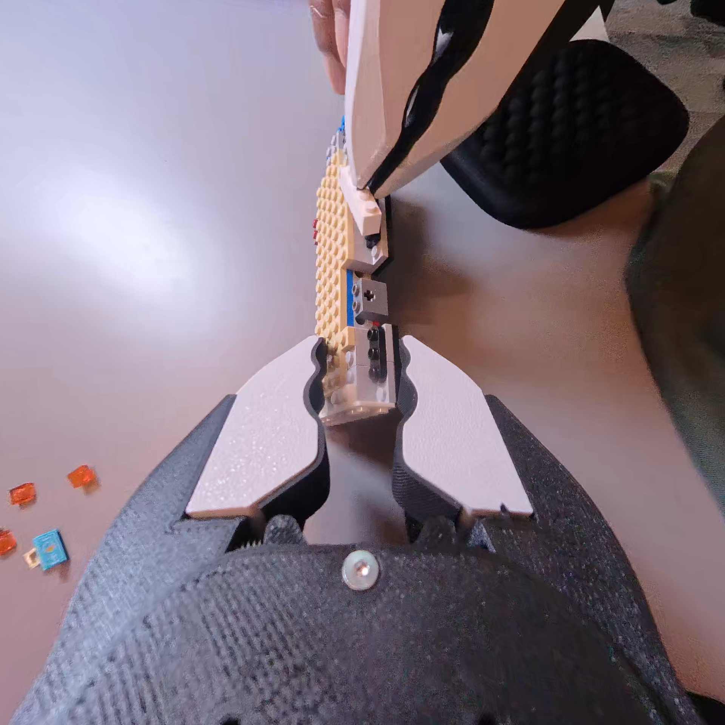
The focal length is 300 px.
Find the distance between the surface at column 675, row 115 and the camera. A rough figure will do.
22 cm.

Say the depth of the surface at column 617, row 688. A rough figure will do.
Roughly 4 cm from the viewpoint.

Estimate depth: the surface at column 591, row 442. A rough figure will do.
Roughly 17 cm.

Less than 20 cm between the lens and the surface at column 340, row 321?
yes

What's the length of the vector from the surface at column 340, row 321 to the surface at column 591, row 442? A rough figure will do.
Roughly 16 cm.

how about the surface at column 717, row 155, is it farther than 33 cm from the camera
no

